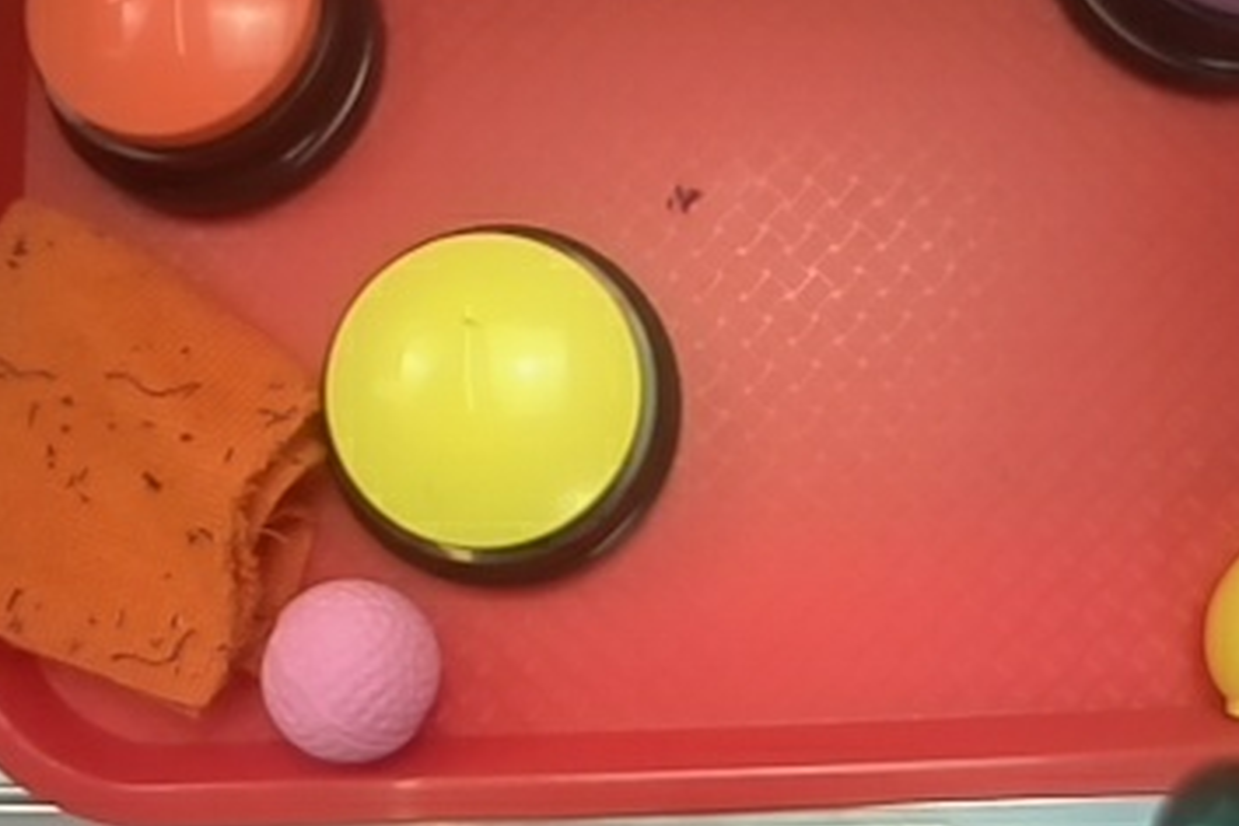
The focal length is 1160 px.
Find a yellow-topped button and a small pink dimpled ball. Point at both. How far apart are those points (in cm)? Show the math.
Yellow-topped button: pixel (502, 397), depth ≈ 25.1 cm
Small pink dimpled ball: pixel (355, 666), depth ≈ 25.2 cm
Offset across the image ≈ 6.7 cm
Depth offset = 25.2 - 25.1 = 0.1 cm
Total distance = sqrt(offset across the image^2 + depth offset^2) = sqrt(6.7^2 + 0.1^2) = 6.7 cm
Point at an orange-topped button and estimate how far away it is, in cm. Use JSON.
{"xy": [187, 12], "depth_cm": 25.5}
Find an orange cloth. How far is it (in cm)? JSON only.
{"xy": [78, 456], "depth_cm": 25.3}
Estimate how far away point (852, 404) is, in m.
0.29
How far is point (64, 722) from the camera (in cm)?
27.0
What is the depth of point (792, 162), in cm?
29.0
